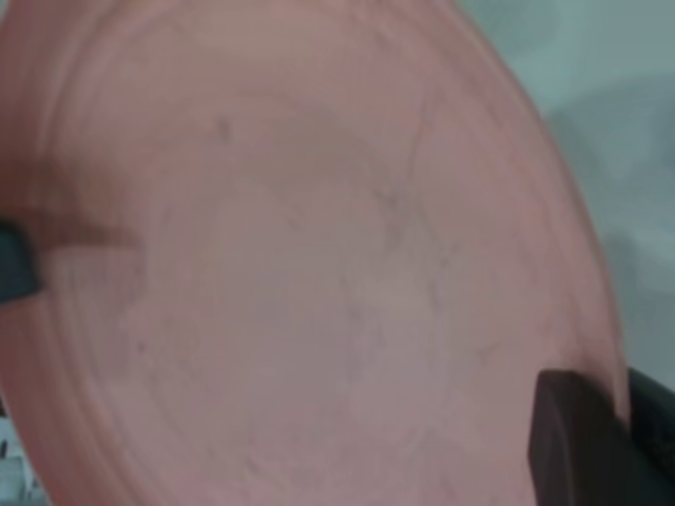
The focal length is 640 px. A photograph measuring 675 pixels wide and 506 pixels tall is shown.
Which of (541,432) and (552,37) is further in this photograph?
(552,37)

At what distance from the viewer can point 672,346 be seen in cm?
21.3

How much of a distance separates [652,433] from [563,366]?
23 mm

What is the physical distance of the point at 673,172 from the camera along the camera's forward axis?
0.720ft

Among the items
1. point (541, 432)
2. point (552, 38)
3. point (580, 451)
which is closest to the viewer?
point (580, 451)

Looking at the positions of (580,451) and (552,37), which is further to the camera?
(552,37)

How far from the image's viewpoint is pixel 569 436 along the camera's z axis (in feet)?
0.325

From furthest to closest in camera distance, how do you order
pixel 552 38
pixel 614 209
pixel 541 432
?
pixel 552 38 → pixel 614 209 → pixel 541 432

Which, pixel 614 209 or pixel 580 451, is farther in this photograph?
pixel 614 209

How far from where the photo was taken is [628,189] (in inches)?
9.14

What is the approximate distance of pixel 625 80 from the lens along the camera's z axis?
23.9cm

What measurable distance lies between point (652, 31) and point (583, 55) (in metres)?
0.028

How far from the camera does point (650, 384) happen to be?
0.385 feet

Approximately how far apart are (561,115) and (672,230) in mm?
68

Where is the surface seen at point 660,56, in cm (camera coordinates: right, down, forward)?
(11.6, -7.1, 22.8)

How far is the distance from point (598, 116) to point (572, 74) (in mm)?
24

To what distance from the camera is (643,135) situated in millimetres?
230

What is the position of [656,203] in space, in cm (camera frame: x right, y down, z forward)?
(11.2, -1.9, 22.3)

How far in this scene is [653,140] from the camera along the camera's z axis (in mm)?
227

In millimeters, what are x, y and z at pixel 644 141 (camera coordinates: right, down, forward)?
(111, -41, 229)

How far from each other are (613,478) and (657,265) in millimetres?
153

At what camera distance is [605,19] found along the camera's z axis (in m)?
0.249
